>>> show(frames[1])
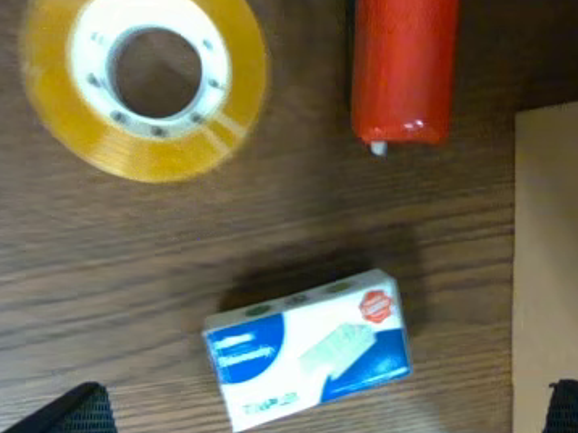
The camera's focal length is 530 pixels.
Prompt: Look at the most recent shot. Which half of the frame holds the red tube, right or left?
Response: right

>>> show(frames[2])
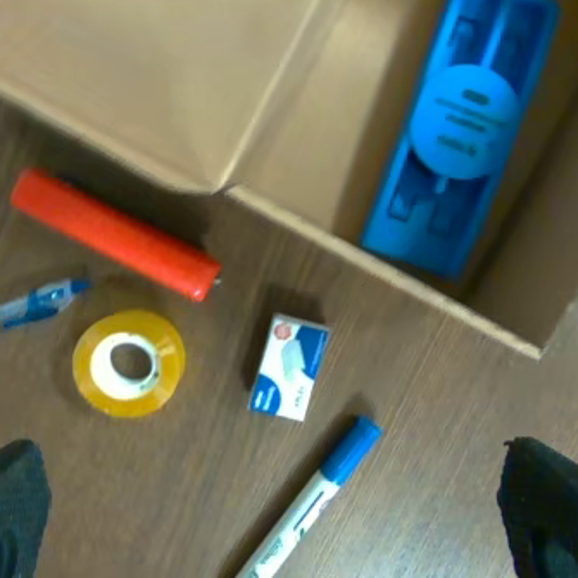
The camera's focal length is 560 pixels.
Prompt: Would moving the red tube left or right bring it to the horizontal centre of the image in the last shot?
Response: right

